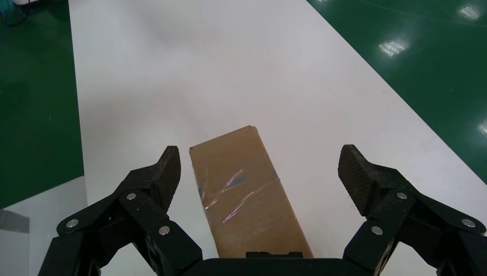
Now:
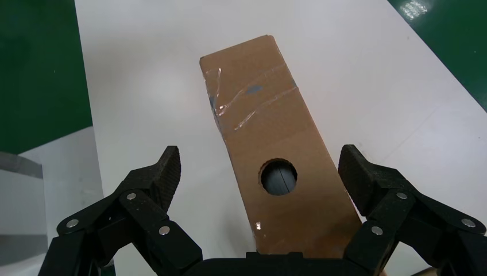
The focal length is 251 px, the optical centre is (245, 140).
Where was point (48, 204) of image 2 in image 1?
[32, 261]
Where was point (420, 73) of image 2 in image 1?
[398, 125]
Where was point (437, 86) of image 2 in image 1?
[415, 138]
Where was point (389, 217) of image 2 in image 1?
on the gripper
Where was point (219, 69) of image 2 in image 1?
[207, 161]
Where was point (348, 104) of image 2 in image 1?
[334, 157]
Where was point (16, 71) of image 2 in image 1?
[10, 119]
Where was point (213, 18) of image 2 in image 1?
[204, 78]
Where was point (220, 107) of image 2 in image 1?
[208, 200]
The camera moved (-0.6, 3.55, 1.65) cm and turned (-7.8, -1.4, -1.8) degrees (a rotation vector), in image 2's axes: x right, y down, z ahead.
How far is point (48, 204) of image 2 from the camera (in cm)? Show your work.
In image 1: (32, 261)
Lens distortion: small
With the camera's turn undone = (32, 261) rotated by (7.8, 1.4, 1.8) degrees = (50, 213)
Parallax in y = 213 − 204 = 9 px, too small to triangulate
Depth ≈ 81.9 cm
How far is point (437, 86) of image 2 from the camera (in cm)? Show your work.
In image 1: (415, 138)
Lens distortion: small
With the camera's turn undone = (415, 138) rotated by (7.8, 1.4, 1.8) degrees = (426, 109)
Parallax in y = 109 − 86 = 23 px
Pixels from centre = 109 − 140 = -31 px
Depth = (focal length × move down − pixels from centre × move ahead) ÷ parallax = (251 × 3.55 − (-31) × 1.65) ÷ 23 = (891.05 − (-51.15)) ÷ 23 = 942.2 ÷ 23 = 41.0 cm
